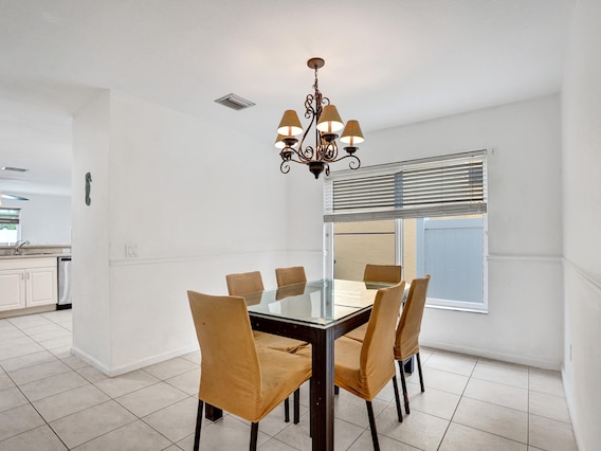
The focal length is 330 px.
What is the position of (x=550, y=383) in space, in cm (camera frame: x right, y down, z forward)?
(207, 131, 283)

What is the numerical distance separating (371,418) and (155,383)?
1860 millimetres

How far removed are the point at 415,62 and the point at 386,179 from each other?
1.71 meters

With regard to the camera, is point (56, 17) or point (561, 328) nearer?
point (56, 17)

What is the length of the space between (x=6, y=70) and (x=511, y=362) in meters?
5.08

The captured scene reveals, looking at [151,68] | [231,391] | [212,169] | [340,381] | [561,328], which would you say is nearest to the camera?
[231,391]

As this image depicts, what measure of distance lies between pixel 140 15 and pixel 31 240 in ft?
33.0

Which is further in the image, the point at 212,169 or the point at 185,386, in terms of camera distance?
the point at 212,169

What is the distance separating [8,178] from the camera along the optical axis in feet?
22.2

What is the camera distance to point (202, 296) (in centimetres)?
156

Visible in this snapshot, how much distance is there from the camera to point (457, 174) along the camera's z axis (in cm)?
365

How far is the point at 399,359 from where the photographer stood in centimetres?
232

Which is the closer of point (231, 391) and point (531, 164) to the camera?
point (231, 391)

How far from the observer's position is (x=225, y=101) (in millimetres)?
3190

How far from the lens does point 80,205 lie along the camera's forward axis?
10.9ft

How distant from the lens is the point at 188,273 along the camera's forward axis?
3.54 meters

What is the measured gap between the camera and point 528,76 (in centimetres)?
281

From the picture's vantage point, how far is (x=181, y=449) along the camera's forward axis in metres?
1.86

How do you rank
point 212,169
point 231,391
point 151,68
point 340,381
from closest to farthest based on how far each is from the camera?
point 231,391
point 340,381
point 151,68
point 212,169

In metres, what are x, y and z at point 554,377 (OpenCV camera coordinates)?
(2.20, 1.32, 2.97)

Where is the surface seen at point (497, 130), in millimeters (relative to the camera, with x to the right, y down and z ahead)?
(1983, -956, 3423)

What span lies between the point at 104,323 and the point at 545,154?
437 centimetres

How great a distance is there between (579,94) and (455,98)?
1318 millimetres
